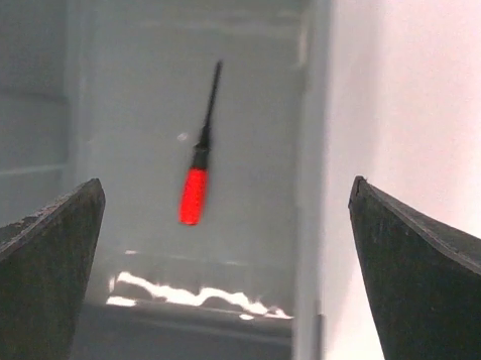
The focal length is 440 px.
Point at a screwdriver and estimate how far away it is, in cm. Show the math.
Pixel: (198, 161)
Opposite edges: (187, 224), (220, 74)
Span in the image = √((220 − 187)² + (224 − 74)²) = 154 px
True span ≈ 15.6 cm
Distance from the camera = focal length × true span ÷ span in the image = 440 × 15.6 ÷ 154 = 44.6 cm
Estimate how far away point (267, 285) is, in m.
0.44
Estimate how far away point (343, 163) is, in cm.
42.5
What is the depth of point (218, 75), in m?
0.45
